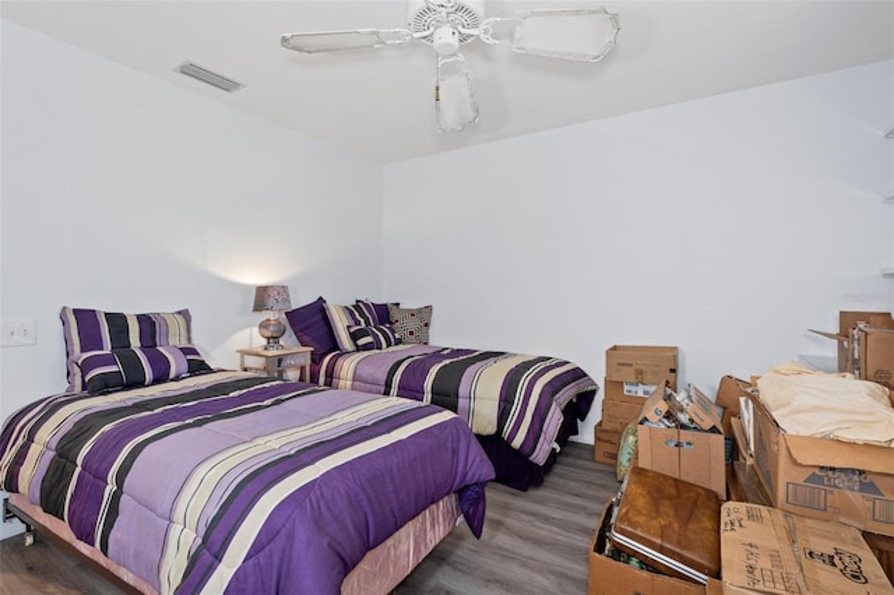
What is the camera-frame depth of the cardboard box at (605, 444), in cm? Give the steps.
Edges: (601, 423), (602, 463)
Physical size across the line of sight ≈ 28.3 cm
Apparent size = √((602 − 601)² + (463 − 423)²) = 40 px
Focal length ≈ 430 px
Distance from the camera = focal length × physical size / apparent size = 430 × 28.3 / 40 = 304.2 cm
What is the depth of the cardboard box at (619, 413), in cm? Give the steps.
Edges: (601, 410), (642, 410)
Physical size across the line of sight ≈ 28.0 cm
Apparent size = 642 − 601 = 41 px
Distance from the camera = focal length × physical size / apparent size = 430 × 28.0 / 41 = 293.7 cm
